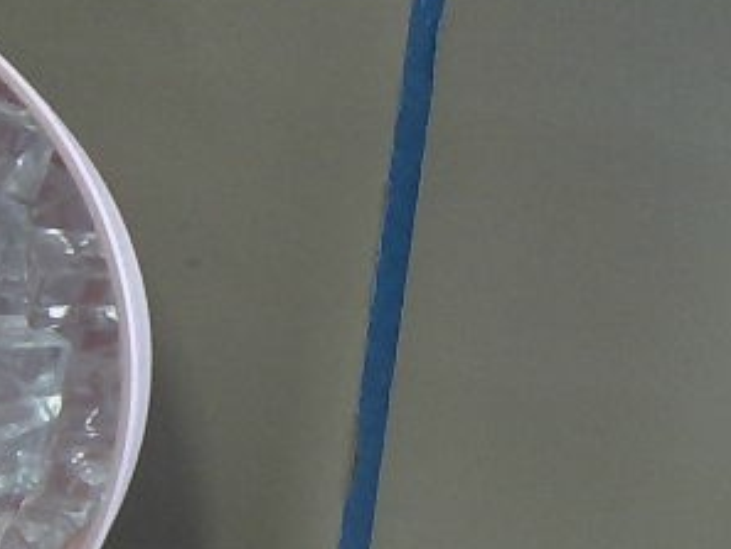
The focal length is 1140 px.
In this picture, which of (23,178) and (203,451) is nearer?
(23,178)

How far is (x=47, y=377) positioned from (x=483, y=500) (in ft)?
0.45

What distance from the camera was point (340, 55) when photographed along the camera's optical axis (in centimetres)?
36.3

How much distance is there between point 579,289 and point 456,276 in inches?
1.54

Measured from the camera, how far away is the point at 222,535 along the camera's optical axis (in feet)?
1.21

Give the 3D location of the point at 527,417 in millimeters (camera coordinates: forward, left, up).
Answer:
(357, -52, -45)

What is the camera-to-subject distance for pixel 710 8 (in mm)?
348

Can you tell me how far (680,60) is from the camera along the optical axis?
1.147 ft

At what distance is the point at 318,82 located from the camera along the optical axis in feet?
1.19

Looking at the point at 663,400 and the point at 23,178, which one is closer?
the point at 23,178

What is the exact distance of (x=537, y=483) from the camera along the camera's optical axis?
357 mm

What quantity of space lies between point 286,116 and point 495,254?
79 mm

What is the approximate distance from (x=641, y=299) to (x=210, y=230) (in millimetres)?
138

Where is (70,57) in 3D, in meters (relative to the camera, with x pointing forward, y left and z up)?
(0.373, 0.091, 0.068)

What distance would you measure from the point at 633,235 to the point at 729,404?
0.06 metres

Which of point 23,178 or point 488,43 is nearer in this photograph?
point 23,178

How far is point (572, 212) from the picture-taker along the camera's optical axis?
13.96 inches

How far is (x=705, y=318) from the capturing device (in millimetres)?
350

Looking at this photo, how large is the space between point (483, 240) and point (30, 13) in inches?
6.23

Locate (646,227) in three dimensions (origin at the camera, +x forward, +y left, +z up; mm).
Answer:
(352, -88, 15)

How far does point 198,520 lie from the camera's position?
37.0cm
